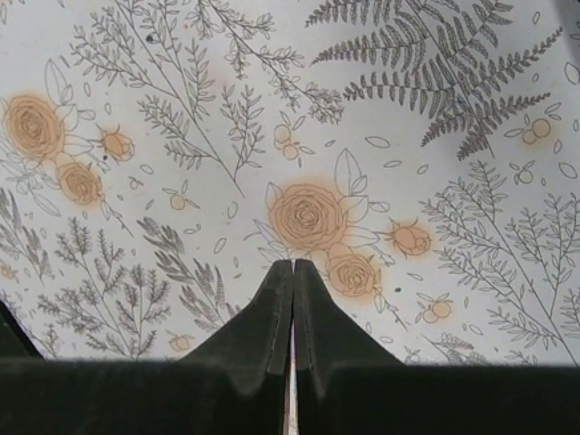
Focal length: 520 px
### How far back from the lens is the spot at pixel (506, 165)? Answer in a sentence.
Its depth is about 24.9 cm.

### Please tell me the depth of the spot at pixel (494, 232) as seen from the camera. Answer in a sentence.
It's roughly 26.4 cm from the lens.

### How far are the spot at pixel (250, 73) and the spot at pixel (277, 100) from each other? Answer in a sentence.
My estimate is 1.9 cm.

